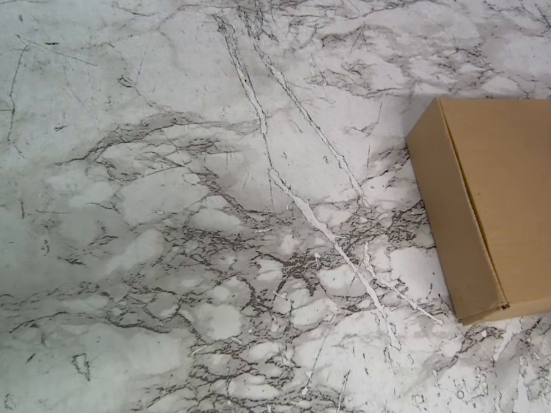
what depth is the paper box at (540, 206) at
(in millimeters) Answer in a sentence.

Looking through the camera, the paper box at (540, 206) is about 248mm away.

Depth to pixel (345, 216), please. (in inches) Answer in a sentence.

Relative to the camera, pixel (345, 216) sits at a depth of 11.1in.

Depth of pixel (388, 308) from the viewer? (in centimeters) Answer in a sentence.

Along the camera's viewing axis, pixel (388, 308) is 25.9cm out.

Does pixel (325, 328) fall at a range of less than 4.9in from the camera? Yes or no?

No

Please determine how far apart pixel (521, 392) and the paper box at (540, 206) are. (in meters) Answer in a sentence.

Measured in 3D, the distance from pixel (521, 392) to the paper box at (540, 206) is 0.123m.

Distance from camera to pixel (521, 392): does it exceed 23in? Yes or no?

No

